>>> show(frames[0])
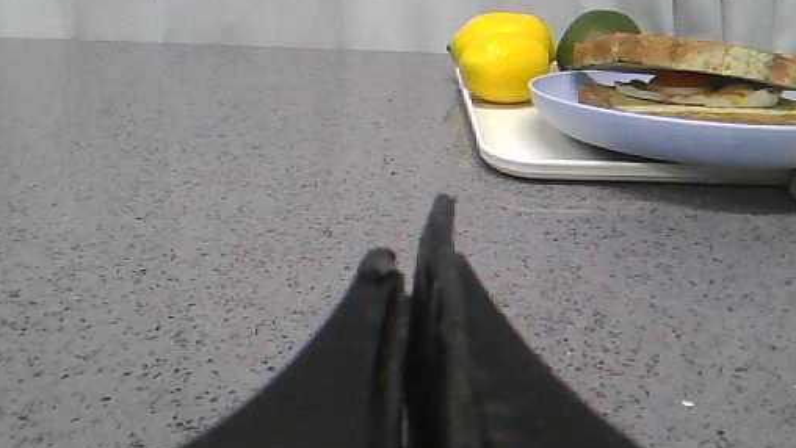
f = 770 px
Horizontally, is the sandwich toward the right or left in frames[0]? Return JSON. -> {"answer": "right"}
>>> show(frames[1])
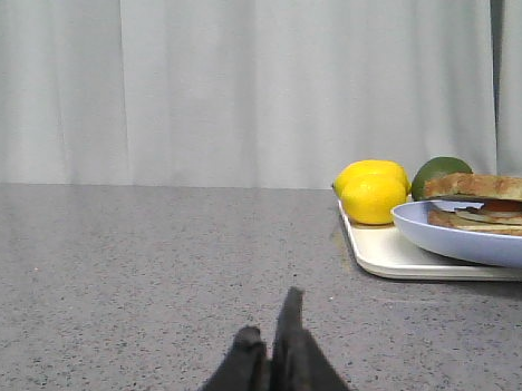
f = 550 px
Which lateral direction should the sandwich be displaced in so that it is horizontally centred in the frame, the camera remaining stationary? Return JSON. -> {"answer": "left"}
